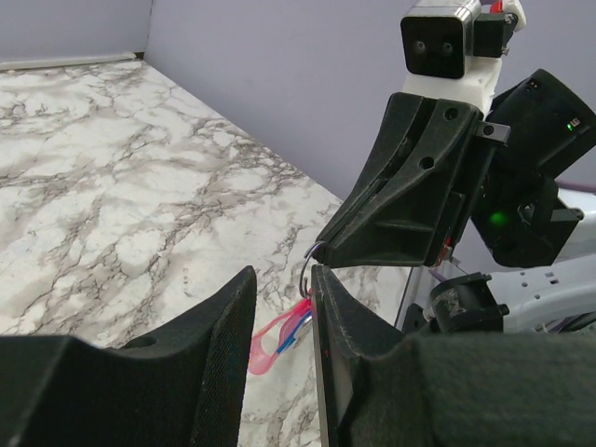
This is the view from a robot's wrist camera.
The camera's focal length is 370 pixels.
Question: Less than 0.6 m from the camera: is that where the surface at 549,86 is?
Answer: Yes

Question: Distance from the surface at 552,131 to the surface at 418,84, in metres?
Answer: About 0.107 m apart.

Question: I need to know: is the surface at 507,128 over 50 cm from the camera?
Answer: No

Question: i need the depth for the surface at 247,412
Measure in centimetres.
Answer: The depth is 36.1 cm.

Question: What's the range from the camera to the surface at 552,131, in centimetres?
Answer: Roughly 25.9 cm.

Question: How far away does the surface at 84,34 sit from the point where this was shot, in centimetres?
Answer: Around 68.0 cm.

